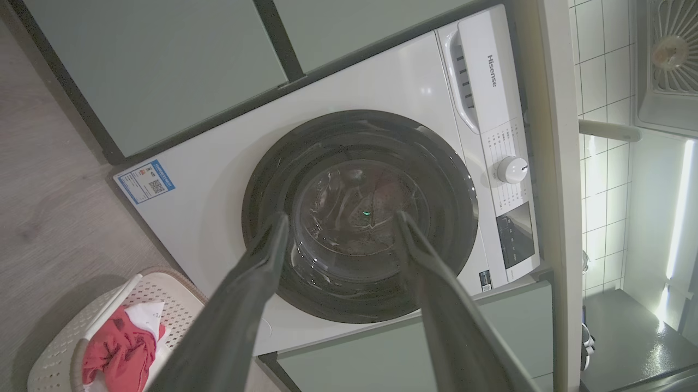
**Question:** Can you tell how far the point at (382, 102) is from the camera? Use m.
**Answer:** 0.479m

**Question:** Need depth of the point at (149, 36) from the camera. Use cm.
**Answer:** 45.4cm

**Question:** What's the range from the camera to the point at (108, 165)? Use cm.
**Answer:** 57.0cm

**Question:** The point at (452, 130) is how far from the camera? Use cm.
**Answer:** 49.3cm

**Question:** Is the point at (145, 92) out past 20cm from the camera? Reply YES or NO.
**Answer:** YES

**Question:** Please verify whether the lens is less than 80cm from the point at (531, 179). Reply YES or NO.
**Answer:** YES

